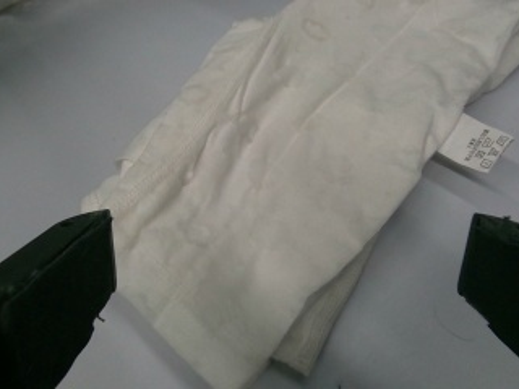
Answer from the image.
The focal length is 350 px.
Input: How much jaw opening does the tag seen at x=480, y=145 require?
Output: I'd estimate 2.2 centimetres.
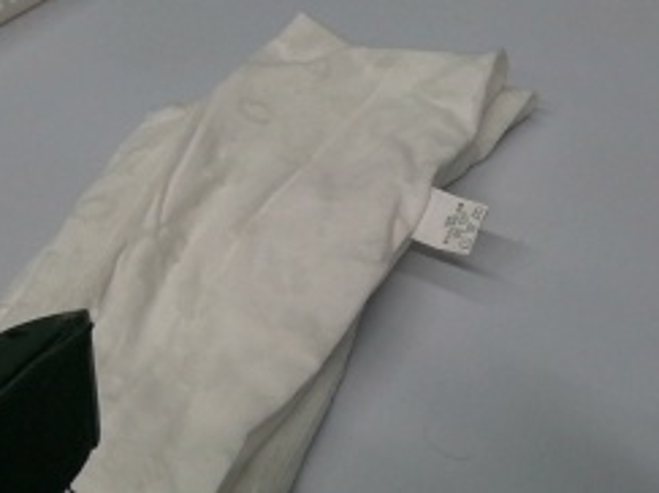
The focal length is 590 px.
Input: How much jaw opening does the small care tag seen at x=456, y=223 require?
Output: I'd estimate 2.0 centimetres.
